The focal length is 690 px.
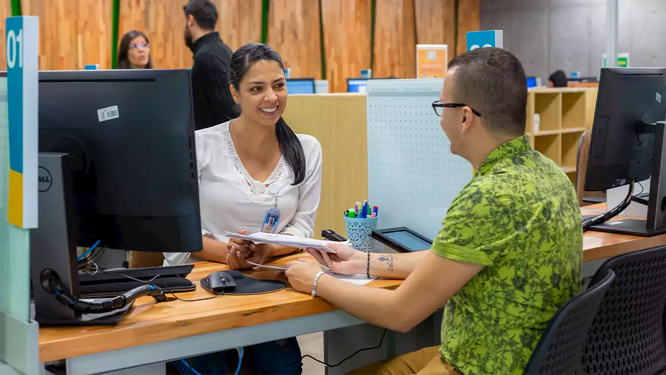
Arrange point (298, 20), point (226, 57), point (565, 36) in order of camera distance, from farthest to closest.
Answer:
point (565, 36) > point (298, 20) > point (226, 57)

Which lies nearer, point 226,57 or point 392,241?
point 392,241

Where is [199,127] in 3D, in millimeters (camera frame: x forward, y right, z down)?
(4148, -810, -363)

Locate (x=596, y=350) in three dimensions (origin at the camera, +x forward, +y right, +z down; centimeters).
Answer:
(169, 65, 40)

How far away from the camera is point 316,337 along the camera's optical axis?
3.50 meters

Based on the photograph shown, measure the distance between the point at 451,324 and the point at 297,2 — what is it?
7.60m

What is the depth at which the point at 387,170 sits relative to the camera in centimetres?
226

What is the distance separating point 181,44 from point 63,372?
646cm

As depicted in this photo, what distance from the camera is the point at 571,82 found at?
9.47 metres

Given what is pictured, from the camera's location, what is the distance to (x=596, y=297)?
1.37m

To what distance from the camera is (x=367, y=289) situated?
1.57 metres

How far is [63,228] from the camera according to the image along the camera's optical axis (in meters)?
1.42

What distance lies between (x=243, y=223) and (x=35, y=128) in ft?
3.26

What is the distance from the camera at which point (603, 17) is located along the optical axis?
1063 cm

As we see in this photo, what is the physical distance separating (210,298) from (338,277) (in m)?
0.36

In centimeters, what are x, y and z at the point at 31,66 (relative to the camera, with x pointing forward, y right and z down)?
(128, -56, -23)

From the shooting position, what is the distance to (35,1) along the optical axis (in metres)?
6.26

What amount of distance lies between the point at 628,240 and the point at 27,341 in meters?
1.82

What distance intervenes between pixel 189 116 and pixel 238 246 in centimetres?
51

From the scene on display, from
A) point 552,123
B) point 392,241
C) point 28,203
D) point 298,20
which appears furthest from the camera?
point 298,20

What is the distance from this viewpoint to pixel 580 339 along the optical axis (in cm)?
143

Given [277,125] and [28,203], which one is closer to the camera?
[28,203]

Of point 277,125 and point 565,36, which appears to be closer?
point 277,125
